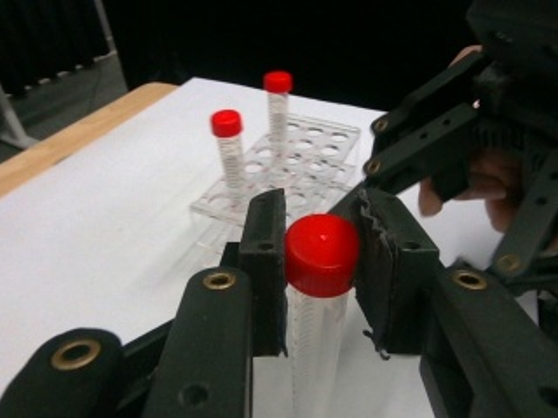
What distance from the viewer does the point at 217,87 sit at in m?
0.592

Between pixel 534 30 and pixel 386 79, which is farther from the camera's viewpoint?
pixel 386 79

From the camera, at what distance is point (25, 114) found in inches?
74.51

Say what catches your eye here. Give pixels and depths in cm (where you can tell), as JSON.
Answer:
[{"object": "clear plastic rack", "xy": [300, 164]}, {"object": "red cap", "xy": [321, 255], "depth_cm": 8.5}]

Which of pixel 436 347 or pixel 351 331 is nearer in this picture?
pixel 436 347

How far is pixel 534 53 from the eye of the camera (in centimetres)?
13.1

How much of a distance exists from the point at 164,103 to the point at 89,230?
0.264 metres

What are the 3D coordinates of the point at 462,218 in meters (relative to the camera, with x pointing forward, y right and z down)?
(0.353, 0.173, 0.009)

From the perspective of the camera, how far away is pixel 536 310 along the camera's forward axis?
0.273 meters

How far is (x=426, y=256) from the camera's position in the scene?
71mm

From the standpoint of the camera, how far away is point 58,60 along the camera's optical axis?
7.063ft

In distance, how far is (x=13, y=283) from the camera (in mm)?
312

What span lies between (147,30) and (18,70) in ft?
3.667

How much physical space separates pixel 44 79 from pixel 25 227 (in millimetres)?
2181

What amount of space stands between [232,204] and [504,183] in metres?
0.168

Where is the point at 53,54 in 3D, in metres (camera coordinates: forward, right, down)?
(2.116, -1.254, -0.859)

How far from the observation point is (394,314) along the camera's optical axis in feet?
0.249

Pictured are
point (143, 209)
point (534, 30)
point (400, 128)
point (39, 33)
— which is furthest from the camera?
point (39, 33)
